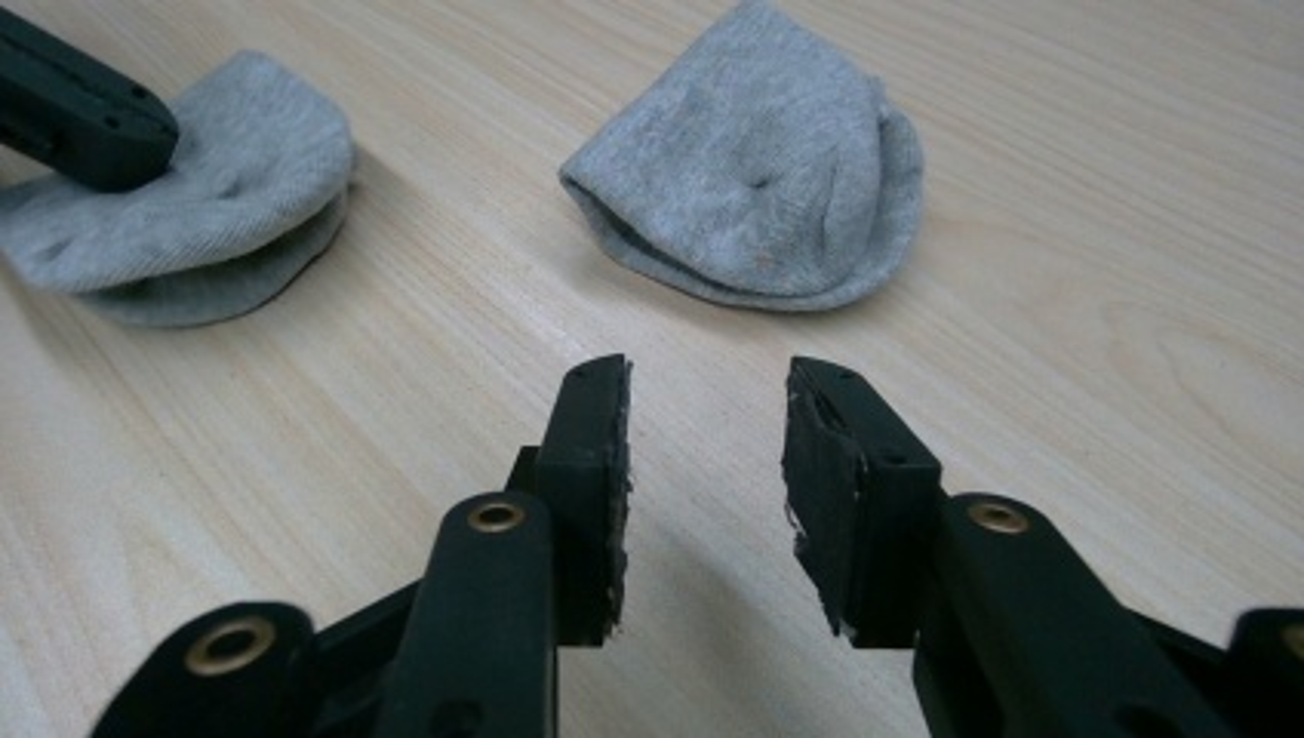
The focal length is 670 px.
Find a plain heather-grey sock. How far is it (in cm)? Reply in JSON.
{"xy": [745, 186], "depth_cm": 16.0}
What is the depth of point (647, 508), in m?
0.13
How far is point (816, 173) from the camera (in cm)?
15.2
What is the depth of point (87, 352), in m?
0.15
